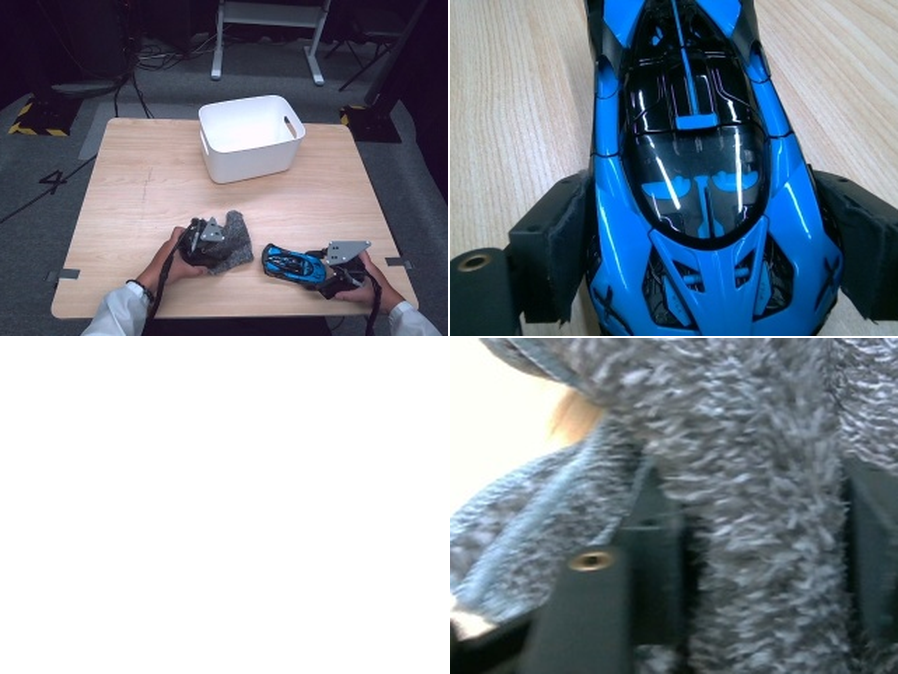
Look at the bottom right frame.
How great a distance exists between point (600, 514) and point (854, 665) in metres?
0.07

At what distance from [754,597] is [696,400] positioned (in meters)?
0.04

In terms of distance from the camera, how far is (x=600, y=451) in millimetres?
108

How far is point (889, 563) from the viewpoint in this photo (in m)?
0.07

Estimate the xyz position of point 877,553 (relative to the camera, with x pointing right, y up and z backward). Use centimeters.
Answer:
(3.9, -0.9, -7.7)

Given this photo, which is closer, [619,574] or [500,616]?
[619,574]

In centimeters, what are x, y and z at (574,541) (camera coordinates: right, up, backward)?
(-2.3, -0.8, -10.2)

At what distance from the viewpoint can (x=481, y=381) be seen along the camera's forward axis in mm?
146

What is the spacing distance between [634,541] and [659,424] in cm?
2.6

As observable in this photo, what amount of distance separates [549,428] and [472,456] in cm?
2.4

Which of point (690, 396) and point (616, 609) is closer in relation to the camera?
point (616, 609)

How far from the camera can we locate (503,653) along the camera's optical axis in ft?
0.22

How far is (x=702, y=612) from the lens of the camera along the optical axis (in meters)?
0.09

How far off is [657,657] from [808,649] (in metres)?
0.03

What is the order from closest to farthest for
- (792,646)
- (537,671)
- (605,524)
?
(537,671) → (792,646) → (605,524)

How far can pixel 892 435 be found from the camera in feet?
0.33

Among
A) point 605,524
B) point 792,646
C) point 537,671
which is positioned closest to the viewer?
point 537,671

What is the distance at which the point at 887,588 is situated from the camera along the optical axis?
0.07 meters

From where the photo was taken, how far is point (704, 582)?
0.09 metres

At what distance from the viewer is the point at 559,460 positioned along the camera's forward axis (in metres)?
0.11

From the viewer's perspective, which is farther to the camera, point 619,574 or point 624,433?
point 624,433

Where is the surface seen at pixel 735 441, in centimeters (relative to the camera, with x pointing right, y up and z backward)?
(1.3, 1.4, -8.7)
